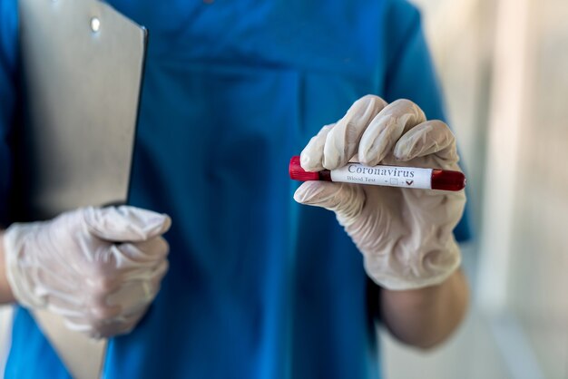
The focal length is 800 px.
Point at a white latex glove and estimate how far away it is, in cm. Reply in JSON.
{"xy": [390, 211], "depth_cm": 57.0}
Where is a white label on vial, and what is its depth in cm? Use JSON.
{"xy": [384, 176], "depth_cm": 47.5}
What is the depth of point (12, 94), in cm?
61.0
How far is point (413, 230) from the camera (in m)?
0.584
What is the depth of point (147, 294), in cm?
62.1
